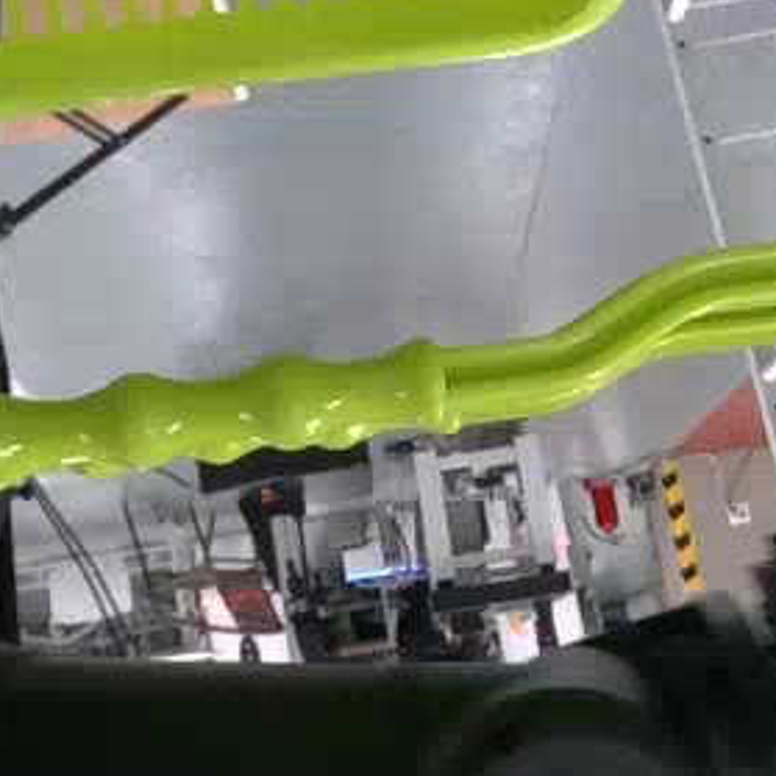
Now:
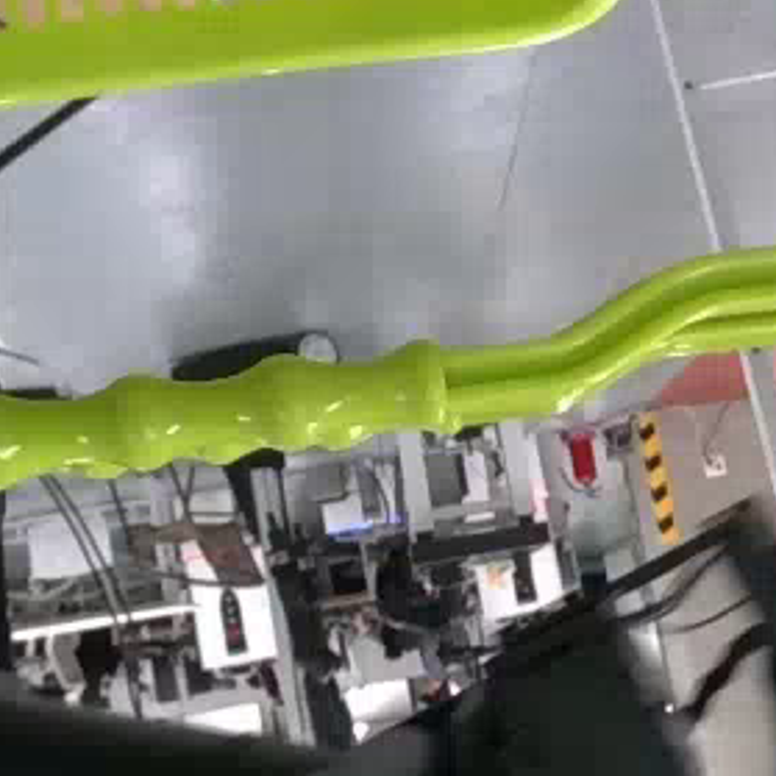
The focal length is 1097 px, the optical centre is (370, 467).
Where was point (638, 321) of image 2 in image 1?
moved
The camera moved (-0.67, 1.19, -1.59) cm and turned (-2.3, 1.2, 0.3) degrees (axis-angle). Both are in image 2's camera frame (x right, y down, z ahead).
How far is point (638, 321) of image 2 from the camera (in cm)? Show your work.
Same point in image 1: it moved, so can't triangulate
Depth by eye ≈ 18.4 cm
